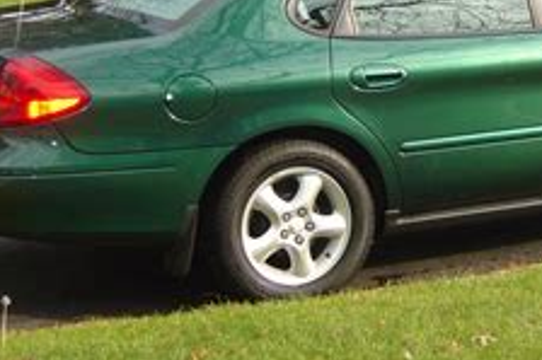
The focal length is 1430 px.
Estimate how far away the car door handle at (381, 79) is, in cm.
548.0
